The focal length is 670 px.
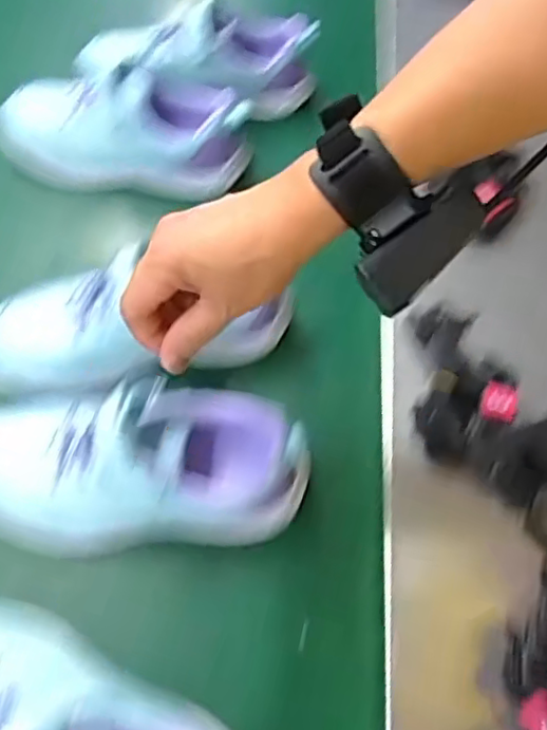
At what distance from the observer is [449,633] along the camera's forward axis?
2.427ft

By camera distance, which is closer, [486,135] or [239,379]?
[486,135]

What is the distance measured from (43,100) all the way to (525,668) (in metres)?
0.597

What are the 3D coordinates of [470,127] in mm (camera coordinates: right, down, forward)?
(90, -109, 298)

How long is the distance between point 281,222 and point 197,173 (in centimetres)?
33.7

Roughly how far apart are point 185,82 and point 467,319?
342 millimetres

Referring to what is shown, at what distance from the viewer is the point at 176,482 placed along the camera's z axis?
1.477 feet

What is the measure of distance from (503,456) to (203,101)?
409 mm

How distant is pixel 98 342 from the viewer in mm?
506

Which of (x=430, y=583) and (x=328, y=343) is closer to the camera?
(x=328, y=343)

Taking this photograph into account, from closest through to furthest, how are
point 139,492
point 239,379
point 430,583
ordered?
point 139,492 < point 239,379 < point 430,583

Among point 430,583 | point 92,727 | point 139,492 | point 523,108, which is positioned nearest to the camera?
point 523,108

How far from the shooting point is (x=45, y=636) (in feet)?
1.497

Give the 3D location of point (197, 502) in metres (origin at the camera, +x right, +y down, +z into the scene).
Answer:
(-0.050, 0.089, 0.458)

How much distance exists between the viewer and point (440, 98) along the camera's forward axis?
0.936ft

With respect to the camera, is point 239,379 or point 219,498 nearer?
point 219,498

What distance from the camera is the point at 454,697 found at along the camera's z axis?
2.358 ft

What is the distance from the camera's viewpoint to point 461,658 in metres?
0.733

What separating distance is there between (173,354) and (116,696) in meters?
0.223

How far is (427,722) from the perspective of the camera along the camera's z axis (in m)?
0.708

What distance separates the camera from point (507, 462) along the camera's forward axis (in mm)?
485

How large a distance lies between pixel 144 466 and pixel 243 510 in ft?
0.255

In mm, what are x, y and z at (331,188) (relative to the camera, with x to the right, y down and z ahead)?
(27, -82, 306)
